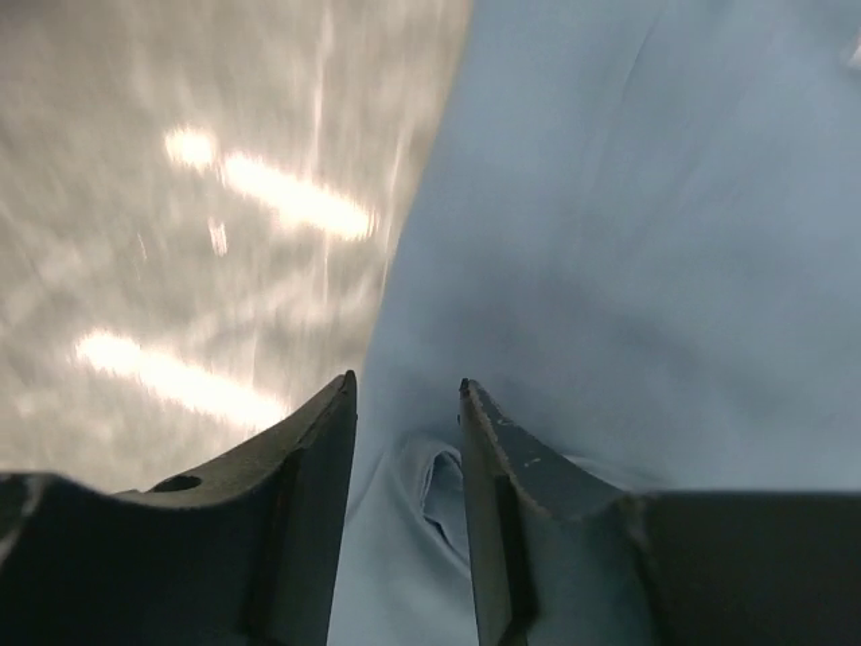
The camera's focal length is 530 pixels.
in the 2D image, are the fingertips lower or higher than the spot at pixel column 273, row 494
higher

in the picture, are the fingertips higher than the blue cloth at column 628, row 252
no

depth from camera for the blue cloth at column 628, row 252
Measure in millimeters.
roughly 221 millimeters

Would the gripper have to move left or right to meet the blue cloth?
right

